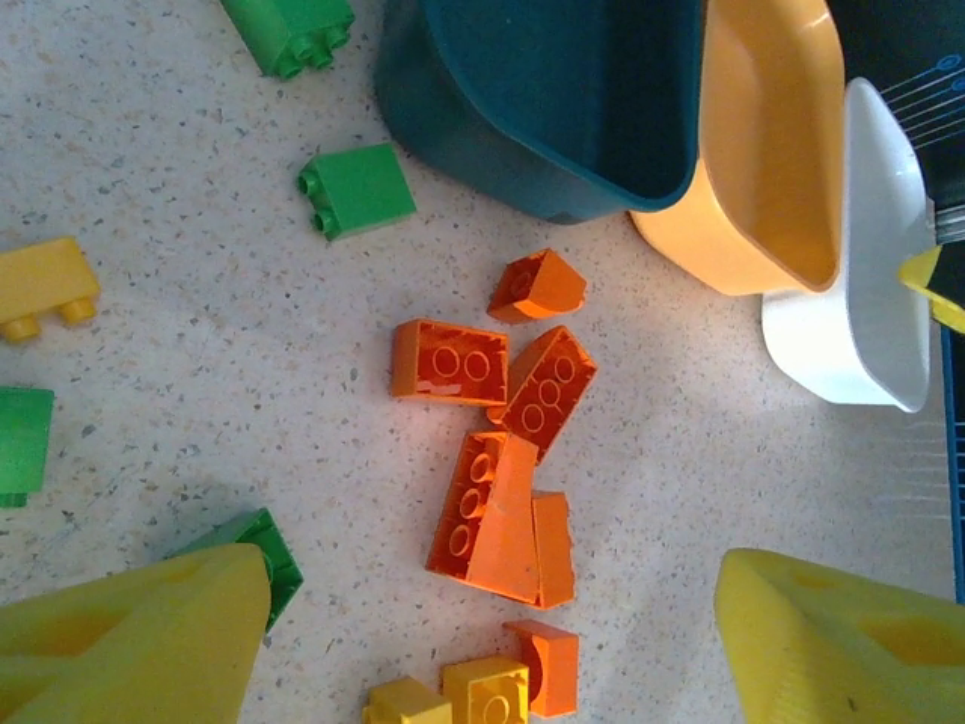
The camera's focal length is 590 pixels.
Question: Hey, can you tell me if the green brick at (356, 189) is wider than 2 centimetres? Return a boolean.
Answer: True

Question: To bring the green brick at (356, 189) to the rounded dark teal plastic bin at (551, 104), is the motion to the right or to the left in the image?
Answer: right

